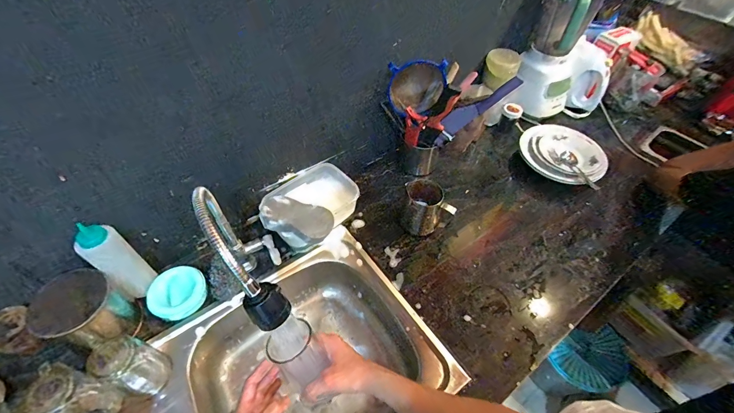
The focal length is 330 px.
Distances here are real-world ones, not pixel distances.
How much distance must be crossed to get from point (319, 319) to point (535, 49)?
36.61 inches

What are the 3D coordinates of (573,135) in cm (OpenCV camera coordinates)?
(57.6, -19.9, 91.8)

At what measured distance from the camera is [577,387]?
1.172 meters

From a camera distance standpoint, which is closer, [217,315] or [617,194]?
[217,315]

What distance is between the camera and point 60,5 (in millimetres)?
529

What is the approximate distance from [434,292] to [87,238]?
0.623 metres

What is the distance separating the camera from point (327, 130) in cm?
80.5

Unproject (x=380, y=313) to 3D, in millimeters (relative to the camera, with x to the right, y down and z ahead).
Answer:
(30, 234, 727)

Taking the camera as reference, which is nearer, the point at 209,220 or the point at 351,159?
the point at 209,220

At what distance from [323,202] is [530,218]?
51.1 cm

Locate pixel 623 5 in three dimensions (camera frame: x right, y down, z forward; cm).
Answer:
(88.6, -69.2, 112.7)

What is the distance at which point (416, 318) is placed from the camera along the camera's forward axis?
65.6 cm

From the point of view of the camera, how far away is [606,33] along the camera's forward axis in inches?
39.14

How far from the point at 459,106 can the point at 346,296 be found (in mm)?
508

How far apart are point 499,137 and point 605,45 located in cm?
41.8

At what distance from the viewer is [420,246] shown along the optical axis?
756 mm

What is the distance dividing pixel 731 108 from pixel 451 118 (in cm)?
106.0

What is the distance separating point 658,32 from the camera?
1082 millimetres

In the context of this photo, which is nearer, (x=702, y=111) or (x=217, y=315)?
(x=217, y=315)

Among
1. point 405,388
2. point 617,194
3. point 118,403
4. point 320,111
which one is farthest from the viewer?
point 617,194

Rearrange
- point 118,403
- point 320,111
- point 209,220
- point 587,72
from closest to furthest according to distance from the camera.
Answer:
point 209,220, point 118,403, point 320,111, point 587,72

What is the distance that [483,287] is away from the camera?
695 mm

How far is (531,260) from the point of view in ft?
2.413
